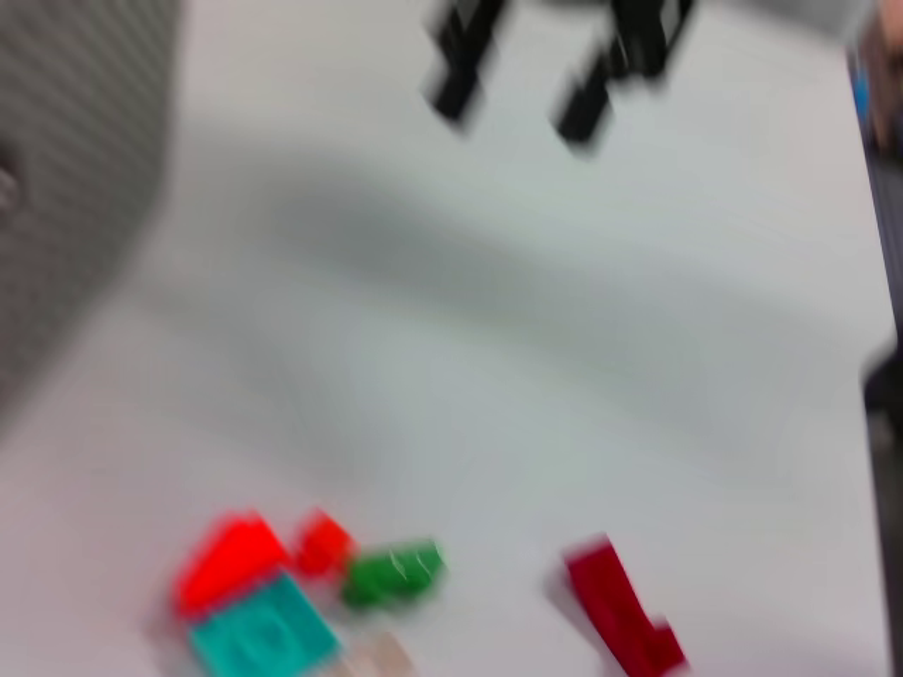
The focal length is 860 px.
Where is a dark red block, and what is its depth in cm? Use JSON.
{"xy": [622, 622], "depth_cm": 28.3}
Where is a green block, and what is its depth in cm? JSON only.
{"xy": [392, 571], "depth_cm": 26.7}
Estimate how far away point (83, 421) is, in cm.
28.4
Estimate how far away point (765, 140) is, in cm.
55.0
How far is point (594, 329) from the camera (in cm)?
38.4
